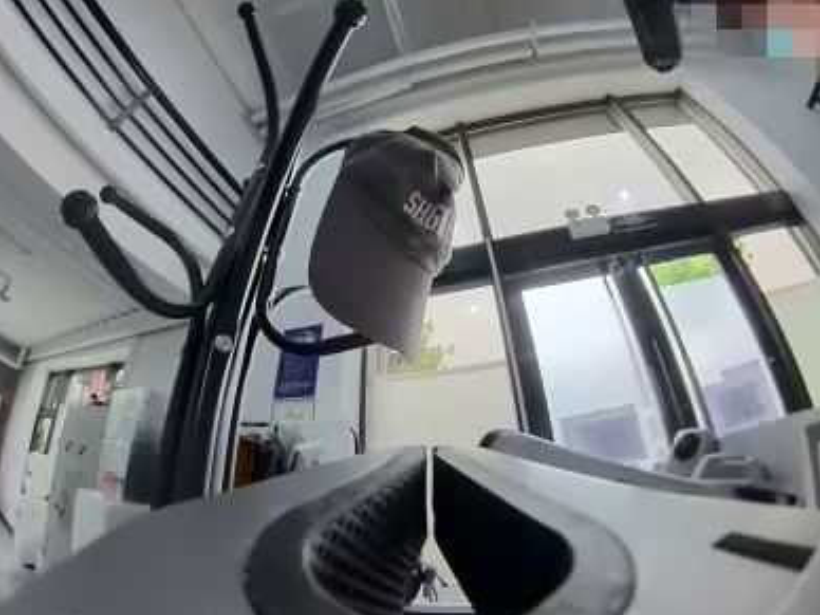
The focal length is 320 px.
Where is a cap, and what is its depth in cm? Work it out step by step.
Position in the image: (385, 233)
Edge pixels: (321, 212), (451, 257)
Size in the image = sqrt((451 - 321)**2 + (257 - 212)**2) = 138 px
Physical size ~ 11.5 cm
Distance = focal length * physical size / size in the image = 320 * 11.5 / 138 = 26.7 cm
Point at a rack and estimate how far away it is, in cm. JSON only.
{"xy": [220, 360], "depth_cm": 19.1}
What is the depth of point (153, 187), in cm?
154.9
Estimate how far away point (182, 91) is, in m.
2.15
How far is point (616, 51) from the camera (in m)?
2.55
